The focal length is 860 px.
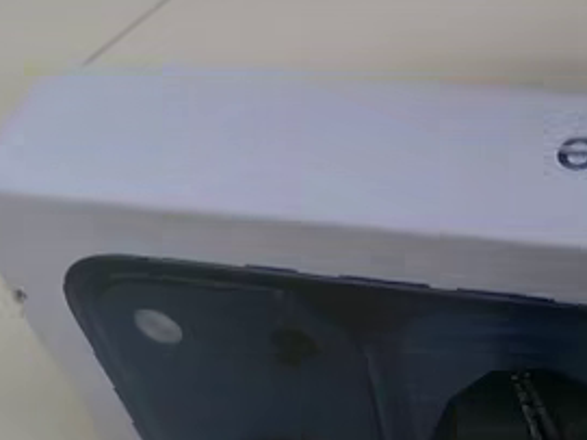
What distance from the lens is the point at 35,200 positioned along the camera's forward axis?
107mm

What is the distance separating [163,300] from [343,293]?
0.083 feet

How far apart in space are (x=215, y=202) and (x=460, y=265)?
0.094ft

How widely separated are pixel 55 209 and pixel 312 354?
0.035m

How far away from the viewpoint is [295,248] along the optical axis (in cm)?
9.8

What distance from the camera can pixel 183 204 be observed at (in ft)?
0.330

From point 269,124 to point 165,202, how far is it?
0.64 inches

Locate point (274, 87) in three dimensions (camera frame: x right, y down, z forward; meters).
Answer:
(-0.002, -0.017, 0.113)

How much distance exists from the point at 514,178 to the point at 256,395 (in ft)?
0.159

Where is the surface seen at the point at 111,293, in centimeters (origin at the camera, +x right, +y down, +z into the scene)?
(-2.3, 1.0, 11.4)

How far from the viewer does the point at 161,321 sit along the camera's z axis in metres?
0.115

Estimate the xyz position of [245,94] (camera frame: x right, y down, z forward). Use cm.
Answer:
(-0.6, -1.6, 11.3)

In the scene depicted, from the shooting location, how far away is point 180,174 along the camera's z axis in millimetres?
104

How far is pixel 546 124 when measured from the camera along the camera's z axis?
98mm

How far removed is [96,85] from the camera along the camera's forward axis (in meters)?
0.120

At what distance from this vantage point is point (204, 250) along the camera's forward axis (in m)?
0.103

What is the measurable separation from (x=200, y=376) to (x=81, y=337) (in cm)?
1.7

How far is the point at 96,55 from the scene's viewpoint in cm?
35.7
